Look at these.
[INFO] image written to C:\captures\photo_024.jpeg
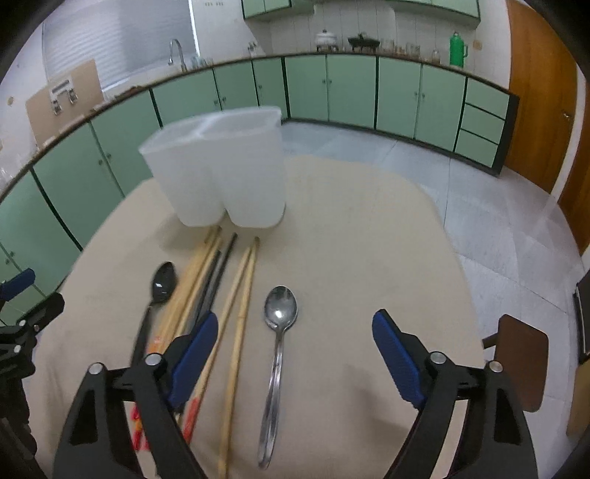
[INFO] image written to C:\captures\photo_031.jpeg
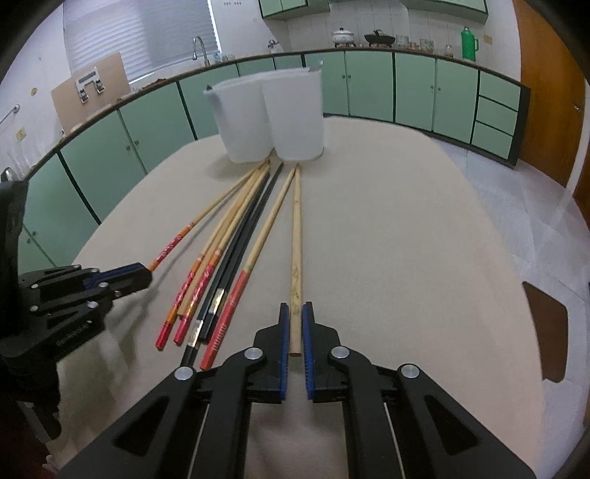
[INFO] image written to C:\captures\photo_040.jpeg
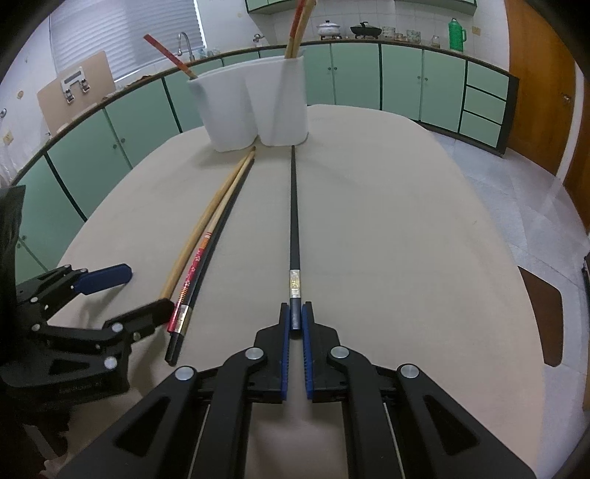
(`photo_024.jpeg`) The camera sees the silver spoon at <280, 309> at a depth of 18.4cm.
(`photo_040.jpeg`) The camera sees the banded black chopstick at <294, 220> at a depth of 17.5cm.
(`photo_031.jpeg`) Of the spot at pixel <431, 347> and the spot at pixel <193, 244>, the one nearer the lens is the spot at pixel <431, 347>.
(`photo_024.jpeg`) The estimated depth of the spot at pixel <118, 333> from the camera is 17.6cm.
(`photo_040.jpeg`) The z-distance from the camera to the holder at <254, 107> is 24.1cm.
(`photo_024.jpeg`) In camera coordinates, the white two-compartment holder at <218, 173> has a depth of 20.3cm.
